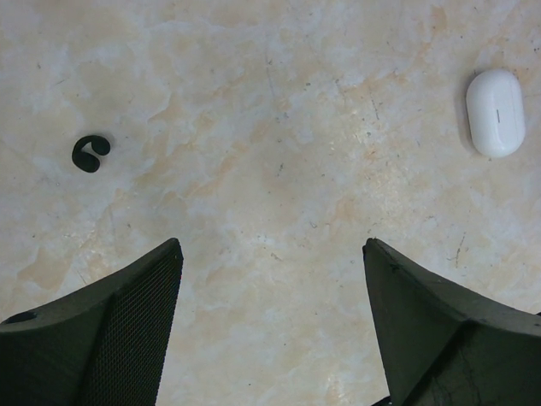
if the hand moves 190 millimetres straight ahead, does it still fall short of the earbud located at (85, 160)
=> no
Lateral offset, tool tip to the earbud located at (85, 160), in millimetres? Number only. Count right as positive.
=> -130
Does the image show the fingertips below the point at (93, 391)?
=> no
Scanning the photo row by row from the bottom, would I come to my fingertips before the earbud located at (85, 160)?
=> yes
